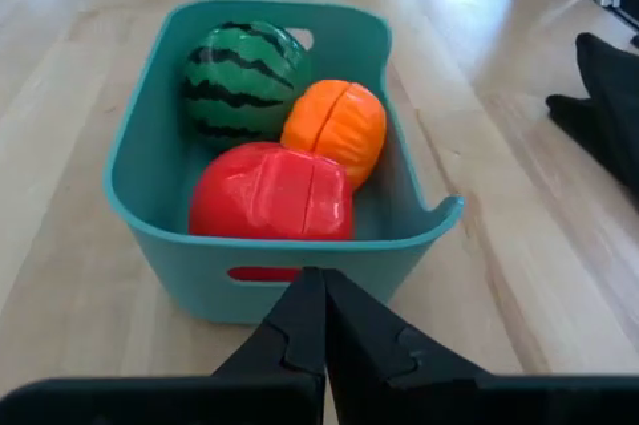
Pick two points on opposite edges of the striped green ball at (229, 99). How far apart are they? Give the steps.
Real size ≈ 5.9 cm
Endpoints: (203, 139), (277, 27)
Size in the image = √((277 - 203)² + (139 - 27)²) = 134 px
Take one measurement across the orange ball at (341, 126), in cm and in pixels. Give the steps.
Real size ≈ 3.9 cm
Endpoints: (298, 100), (382, 151)
Size in the image = √((382 - 298)² + (151 - 100)²) = 98 px
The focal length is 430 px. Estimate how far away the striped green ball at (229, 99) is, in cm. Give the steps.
Distance from the camera = focal length · real size / size in the image = 430 · 5.9 / 134 = 18.9 cm
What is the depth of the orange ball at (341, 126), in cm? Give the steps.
Distance from the camera = focal length · real size / size in the image = 430 · 3.9 / 98 = 17.1 cm
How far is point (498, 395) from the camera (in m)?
0.04
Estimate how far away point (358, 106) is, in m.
0.17
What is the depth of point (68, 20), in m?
0.32
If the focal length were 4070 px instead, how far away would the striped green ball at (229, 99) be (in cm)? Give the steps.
Distance from the camera = focal length · real size / size in the image = 4070 · 5.9 / 134 = 179.2 cm
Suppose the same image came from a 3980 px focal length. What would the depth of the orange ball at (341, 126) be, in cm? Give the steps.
Distance from the camera = focal length · real size / size in the image = 3980 · 3.9 / 98 = 158.4 cm
